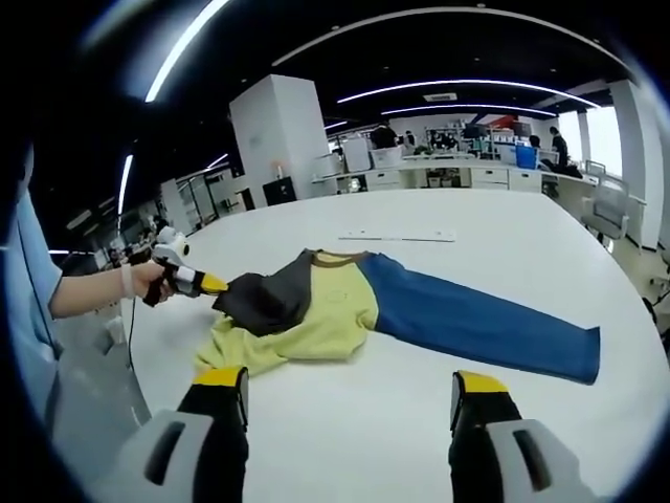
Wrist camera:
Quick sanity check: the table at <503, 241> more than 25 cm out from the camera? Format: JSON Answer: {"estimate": true}
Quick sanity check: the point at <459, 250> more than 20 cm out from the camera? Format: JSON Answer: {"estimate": true}
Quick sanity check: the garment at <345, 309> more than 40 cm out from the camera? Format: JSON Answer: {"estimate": false}
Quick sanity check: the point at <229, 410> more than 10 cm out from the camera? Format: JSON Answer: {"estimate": false}
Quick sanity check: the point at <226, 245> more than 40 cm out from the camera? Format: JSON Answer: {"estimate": true}
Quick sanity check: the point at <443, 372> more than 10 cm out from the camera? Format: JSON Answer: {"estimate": true}
